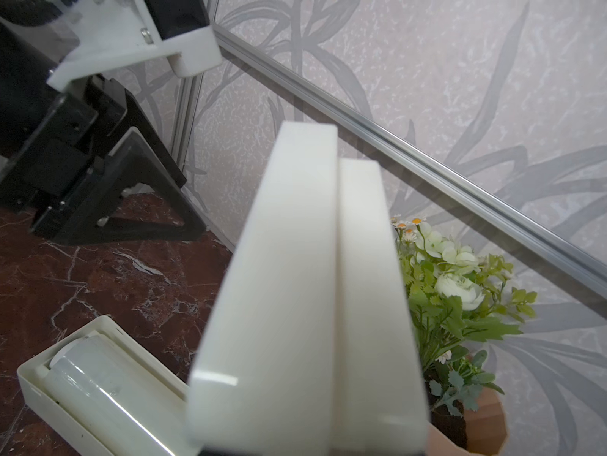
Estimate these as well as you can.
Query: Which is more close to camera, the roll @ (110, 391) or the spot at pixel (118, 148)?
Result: spot at pixel (118, 148)
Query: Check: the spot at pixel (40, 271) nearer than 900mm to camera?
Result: Yes.
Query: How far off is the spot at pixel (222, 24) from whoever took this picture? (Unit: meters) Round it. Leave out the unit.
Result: 0.58
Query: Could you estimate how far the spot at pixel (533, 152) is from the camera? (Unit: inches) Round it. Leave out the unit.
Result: 13
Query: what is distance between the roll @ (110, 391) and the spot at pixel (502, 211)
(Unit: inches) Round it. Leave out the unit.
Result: 20
